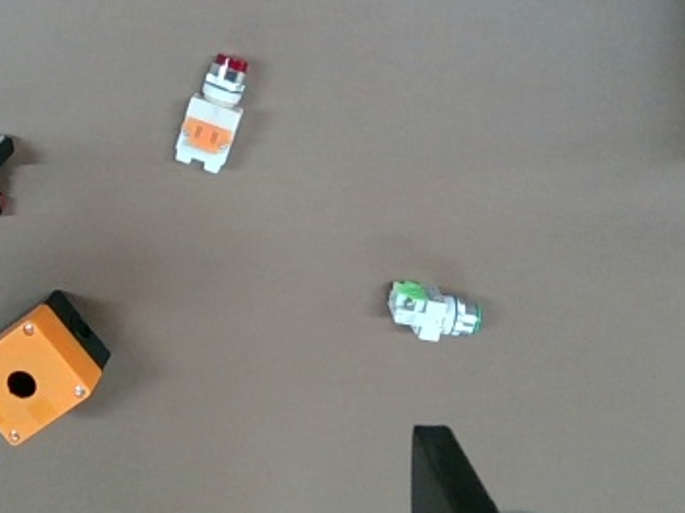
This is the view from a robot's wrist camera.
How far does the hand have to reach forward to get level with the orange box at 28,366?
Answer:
About 36.5cm
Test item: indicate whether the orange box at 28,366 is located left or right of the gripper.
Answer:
Left
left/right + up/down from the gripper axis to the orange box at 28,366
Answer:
14.3cm to the left, 11.7cm down
